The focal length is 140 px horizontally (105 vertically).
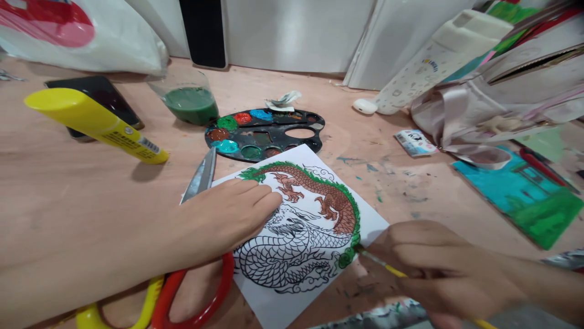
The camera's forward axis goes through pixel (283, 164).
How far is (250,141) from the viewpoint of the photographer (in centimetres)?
23.1

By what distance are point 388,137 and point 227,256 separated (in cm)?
38.2

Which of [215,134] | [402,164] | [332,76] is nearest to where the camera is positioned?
[215,134]

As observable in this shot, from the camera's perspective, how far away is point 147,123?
22.3 cm

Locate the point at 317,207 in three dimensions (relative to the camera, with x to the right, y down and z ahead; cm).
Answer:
(4.7, 7.9, 19.8)

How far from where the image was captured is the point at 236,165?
21.4cm

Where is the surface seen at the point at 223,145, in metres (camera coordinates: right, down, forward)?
(-0.090, -0.037, 0.219)

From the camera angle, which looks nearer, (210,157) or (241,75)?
(210,157)

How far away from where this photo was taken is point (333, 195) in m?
0.21

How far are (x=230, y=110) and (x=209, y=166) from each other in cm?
15.8

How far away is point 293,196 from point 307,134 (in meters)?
0.15

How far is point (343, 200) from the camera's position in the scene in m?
0.21

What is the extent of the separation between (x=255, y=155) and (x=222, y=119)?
4.07 inches

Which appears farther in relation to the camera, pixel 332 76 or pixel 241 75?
pixel 332 76

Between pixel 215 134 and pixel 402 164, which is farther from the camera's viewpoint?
pixel 402 164

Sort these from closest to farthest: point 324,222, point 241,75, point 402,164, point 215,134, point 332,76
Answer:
point 324,222
point 215,134
point 402,164
point 241,75
point 332,76

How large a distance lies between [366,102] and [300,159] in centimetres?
25.4

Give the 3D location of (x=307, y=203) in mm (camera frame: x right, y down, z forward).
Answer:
(34, 73, 199)

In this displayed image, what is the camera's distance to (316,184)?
0.22 meters

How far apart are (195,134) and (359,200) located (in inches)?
11.24

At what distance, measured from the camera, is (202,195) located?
0.15 m

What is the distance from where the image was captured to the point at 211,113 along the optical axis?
229 millimetres

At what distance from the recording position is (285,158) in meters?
0.23
